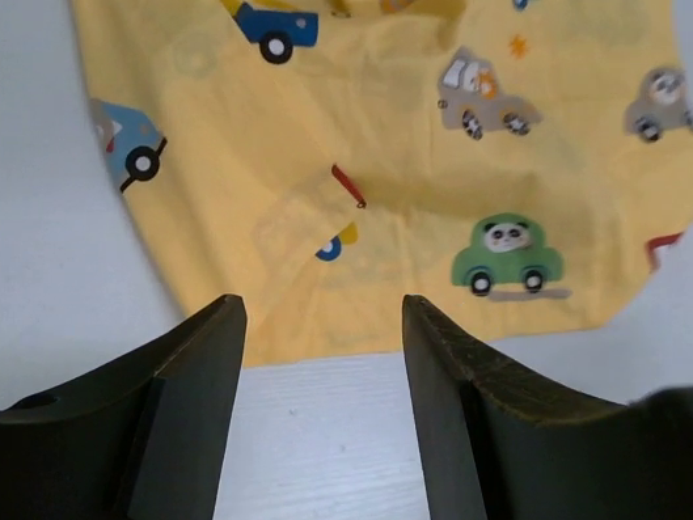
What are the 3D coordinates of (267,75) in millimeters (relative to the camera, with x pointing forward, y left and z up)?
(268, 42, 98)

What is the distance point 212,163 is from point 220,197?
1.9 centimetres

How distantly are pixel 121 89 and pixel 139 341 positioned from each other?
0.139 m

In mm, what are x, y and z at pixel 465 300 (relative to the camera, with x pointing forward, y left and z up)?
(349, -81, -27)

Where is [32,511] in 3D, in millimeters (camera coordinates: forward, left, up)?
(53, 33, -26)

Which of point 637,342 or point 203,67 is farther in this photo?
point 637,342

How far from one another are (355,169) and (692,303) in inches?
12.70

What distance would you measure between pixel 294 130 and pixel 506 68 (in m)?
0.165

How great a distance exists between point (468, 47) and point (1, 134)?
0.868ft

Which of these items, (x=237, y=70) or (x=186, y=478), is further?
(x=237, y=70)

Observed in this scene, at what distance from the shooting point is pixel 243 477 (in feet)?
0.997

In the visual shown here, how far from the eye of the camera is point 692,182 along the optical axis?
0.419 meters

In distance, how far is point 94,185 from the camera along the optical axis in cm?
27.5

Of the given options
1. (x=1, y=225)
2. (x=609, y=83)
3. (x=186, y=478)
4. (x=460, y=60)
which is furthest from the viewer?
(x=609, y=83)

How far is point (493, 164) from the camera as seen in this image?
1.020ft

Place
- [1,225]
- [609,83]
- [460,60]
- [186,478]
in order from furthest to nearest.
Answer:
[609,83]
[460,60]
[1,225]
[186,478]

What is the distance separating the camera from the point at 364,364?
328 mm

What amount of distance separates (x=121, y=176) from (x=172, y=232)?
4.1cm

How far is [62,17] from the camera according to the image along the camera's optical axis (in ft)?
0.882

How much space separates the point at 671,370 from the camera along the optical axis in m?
0.416

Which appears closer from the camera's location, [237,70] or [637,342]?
[237,70]

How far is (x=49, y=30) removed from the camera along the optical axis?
10.50 inches

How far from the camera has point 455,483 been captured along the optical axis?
8.4 cm
